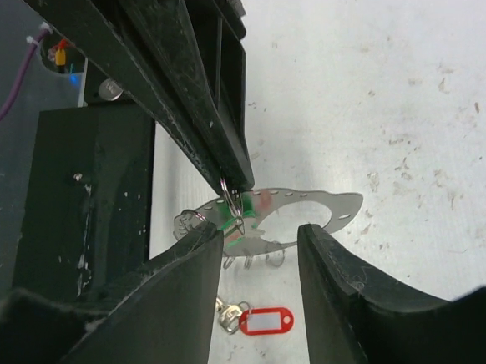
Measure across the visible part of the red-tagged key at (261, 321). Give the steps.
Physical size ≈ 4.9 cm
Edges: (239, 323), (293, 319)
Size in the image = √((293 - 239)² + (323 - 319)²) = 54 px
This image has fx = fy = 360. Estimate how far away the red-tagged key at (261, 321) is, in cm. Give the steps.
Distance = focal length · physical size / size in the image = 360 · 4.9 / 54 = 32.7 cm
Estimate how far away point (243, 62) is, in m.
0.18
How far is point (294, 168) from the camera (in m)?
0.37
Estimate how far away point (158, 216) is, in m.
0.37
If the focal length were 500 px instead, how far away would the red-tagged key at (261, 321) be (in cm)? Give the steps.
Distance = focal length · physical size / size in the image = 500 · 4.9 / 54 = 45.4 cm
